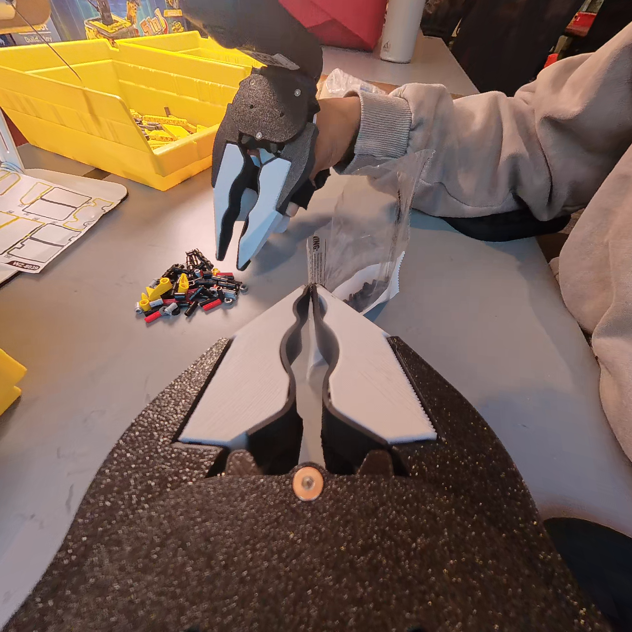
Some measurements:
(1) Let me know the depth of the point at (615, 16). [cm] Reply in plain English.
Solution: The point at (615, 16) sits 194.8 cm from the camera.
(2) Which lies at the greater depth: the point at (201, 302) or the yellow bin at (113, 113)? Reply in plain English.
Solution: From the camera's viewpoint, the farther of the point at (201, 302) and the yellow bin at (113, 113) is the yellow bin at (113, 113).
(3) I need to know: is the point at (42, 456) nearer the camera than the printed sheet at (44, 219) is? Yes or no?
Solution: yes
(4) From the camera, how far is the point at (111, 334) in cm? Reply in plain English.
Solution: Looking through the camera, the point at (111, 334) is about 21.4 cm away.
